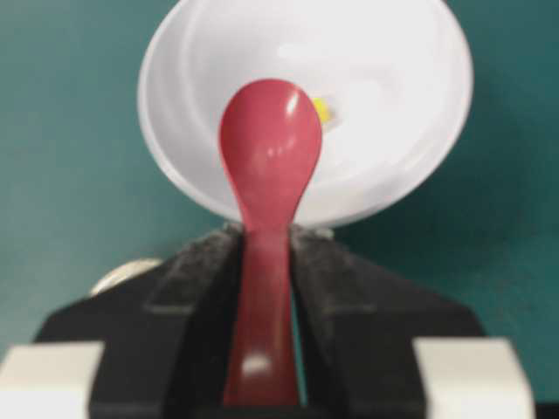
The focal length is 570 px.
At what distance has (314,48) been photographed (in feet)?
1.06

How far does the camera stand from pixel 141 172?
1.071ft

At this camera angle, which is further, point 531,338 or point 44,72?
point 44,72

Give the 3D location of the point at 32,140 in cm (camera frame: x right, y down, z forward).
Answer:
(-14.6, -4.6, 34.0)

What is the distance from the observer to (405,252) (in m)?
0.30

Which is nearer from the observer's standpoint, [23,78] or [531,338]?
[531,338]

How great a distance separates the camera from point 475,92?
33.0cm

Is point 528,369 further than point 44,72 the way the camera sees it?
No

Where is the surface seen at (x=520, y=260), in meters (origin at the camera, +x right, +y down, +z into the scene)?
(0.125, 0.022, 0.292)

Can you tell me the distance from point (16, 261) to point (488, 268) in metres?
0.25

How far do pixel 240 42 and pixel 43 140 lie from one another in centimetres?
13.3

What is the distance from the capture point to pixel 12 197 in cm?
32.7

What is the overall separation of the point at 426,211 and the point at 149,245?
0.15m

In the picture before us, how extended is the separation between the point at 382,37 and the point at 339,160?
7.1 cm

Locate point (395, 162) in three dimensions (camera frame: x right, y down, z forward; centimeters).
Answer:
(5.9, -2.7, 27.9)

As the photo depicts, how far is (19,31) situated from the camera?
1.218ft

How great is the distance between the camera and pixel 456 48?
0.861 ft

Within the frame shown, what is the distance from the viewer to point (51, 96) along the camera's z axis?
0.35m

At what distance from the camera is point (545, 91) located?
0.33m

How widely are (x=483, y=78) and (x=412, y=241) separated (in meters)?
0.11

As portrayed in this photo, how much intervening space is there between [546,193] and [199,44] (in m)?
0.20
